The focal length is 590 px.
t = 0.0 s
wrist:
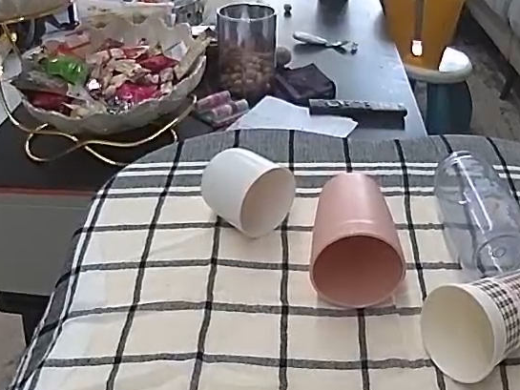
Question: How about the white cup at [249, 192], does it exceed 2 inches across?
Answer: Yes

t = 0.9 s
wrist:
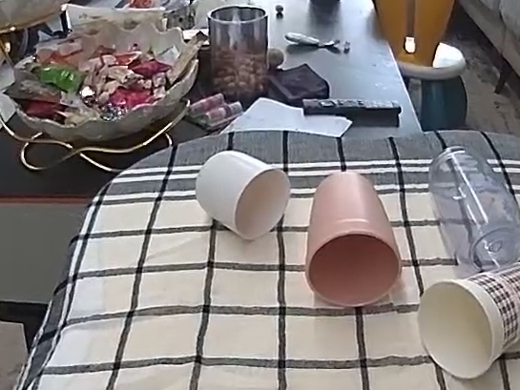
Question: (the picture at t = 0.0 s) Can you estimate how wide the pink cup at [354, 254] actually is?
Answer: I'd estimate 2.6 inches.

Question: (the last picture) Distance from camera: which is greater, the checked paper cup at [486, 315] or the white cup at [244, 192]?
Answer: The white cup is the more distant one.

